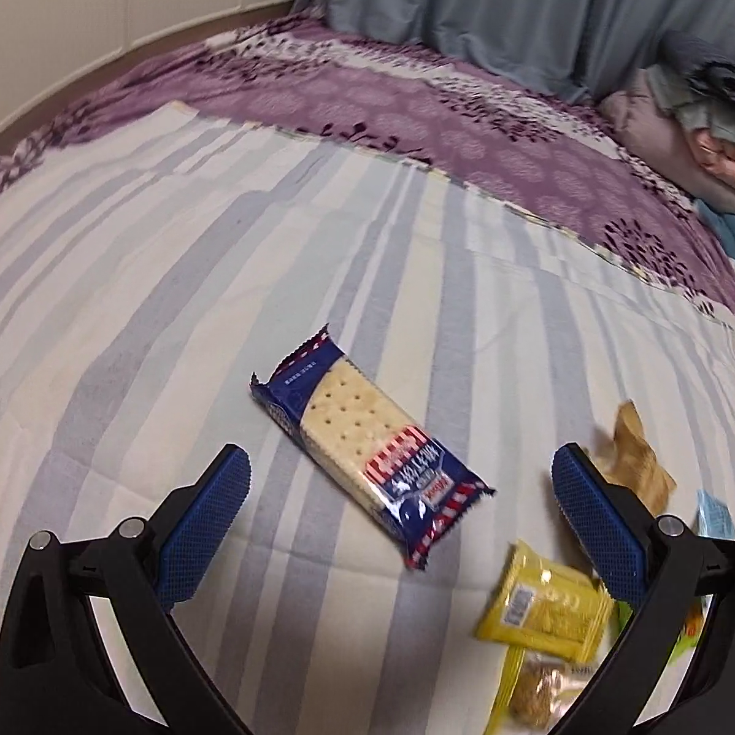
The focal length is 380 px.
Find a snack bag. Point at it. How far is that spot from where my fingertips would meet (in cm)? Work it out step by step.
Where the fingertips would meet: at (397, 441), depth ≈ 13.1 cm
Snack bag: at (365, 443), depth ≈ 16.6 cm
Forward = object depth - fingertip depth = 16.6 - 13.1 = 3.5 cm
Right of the fingertips ≈ -1.4 cm
Down from the fingertips ≈ 1.0 cm
Total distance = √(forward² + right² + down²) = √(3.5² + (-1.4)² + 1.0²) = 3.9 cm
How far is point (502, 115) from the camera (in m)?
0.754
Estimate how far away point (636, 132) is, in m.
0.879
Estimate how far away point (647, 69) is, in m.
0.880
